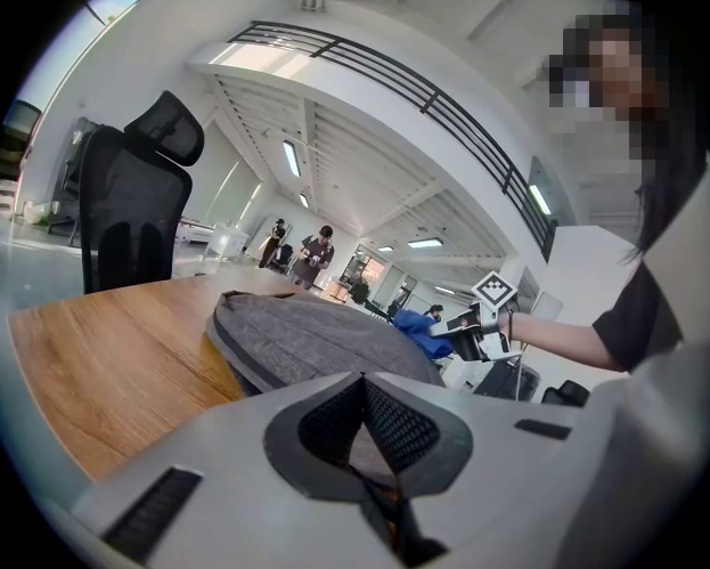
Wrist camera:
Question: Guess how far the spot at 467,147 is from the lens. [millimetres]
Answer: 1598 millimetres

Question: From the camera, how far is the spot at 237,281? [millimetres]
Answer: 543 millimetres

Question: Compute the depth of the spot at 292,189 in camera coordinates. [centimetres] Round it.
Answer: 449 centimetres

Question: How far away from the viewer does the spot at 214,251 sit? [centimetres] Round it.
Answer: 333 centimetres

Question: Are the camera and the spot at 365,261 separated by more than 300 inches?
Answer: no

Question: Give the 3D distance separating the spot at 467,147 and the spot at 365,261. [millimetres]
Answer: 3506 millimetres

